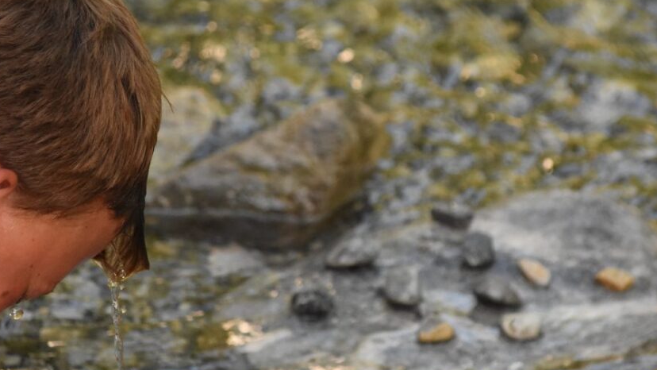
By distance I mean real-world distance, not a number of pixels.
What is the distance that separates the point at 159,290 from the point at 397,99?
249 cm

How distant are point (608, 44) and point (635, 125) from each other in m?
1.09

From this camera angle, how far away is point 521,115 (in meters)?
8.87

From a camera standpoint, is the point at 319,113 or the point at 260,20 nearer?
the point at 319,113

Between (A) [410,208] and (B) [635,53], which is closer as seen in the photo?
(A) [410,208]

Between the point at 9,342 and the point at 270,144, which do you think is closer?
the point at 9,342

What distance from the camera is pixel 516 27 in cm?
989

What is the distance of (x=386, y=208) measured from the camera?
768 centimetres

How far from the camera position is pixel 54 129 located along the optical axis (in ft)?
11.3

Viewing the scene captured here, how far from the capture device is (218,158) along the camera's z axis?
7836mm

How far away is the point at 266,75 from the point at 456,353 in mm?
3234

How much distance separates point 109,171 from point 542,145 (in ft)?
16.3

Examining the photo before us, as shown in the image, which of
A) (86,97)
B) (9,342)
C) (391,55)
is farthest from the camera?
(391,55)

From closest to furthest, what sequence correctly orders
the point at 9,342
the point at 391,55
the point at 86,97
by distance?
the point at 86,97, the point at 9,342, the point at 391,55

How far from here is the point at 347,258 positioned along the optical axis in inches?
267

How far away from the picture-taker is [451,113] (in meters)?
8.83

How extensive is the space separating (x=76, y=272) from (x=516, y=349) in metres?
1.41

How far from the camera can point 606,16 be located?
33.3 feet

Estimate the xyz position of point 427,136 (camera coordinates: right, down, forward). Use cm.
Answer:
(35, -17, 854)

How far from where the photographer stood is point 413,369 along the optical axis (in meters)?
5.81

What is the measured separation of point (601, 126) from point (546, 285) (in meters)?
2.23

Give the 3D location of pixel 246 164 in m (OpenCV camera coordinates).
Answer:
(-0.27, -0.07, 7.84)

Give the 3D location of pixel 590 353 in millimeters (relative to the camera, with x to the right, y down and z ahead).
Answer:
(649, 417, 5918)
